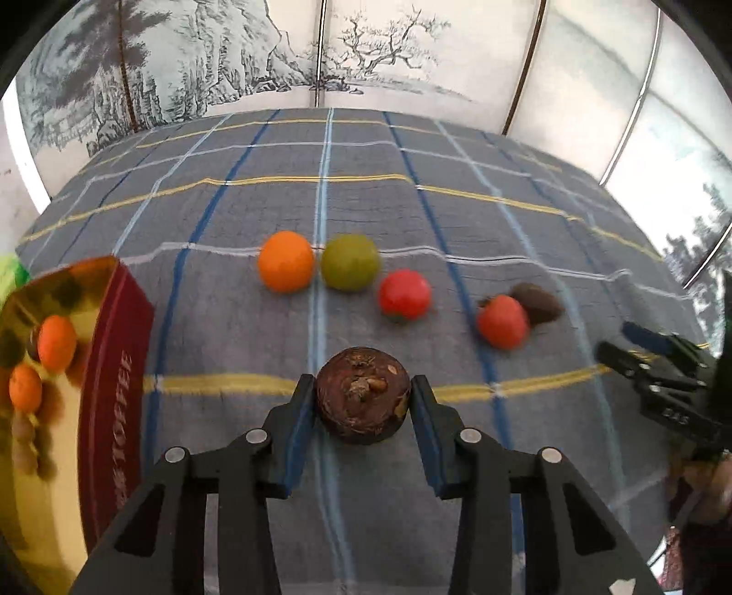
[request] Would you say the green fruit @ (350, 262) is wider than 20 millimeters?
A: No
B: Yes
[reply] B
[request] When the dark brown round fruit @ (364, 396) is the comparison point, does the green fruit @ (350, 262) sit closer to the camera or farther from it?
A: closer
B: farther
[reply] B
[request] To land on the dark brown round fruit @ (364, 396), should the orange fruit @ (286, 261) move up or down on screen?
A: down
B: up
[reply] A
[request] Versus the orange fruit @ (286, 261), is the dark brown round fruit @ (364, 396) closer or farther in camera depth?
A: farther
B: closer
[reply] B
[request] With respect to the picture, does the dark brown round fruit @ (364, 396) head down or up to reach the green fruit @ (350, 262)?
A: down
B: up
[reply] B
